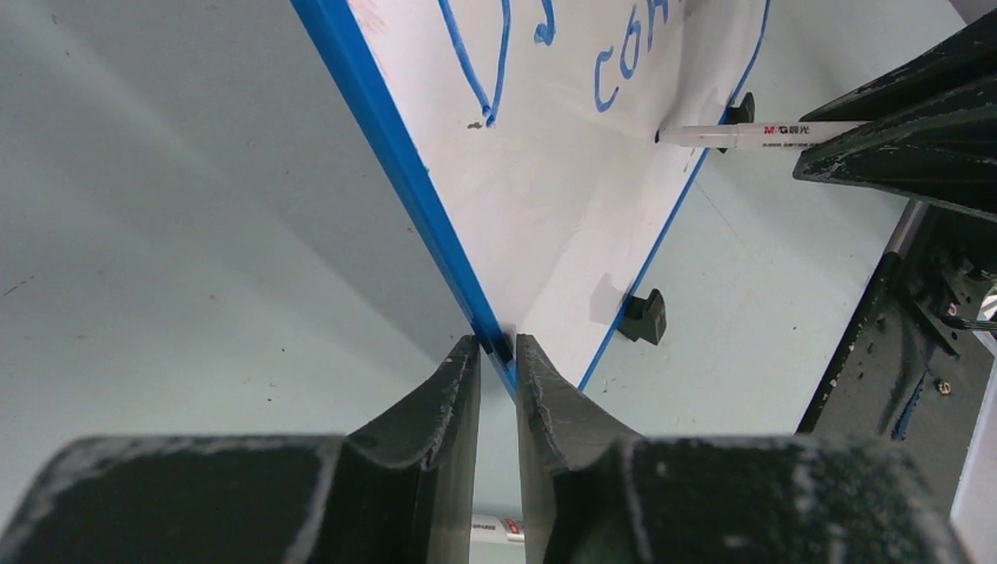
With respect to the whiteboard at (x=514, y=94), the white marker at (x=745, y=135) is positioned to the right in the frame.
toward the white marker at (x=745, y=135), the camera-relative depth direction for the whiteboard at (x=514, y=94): farther
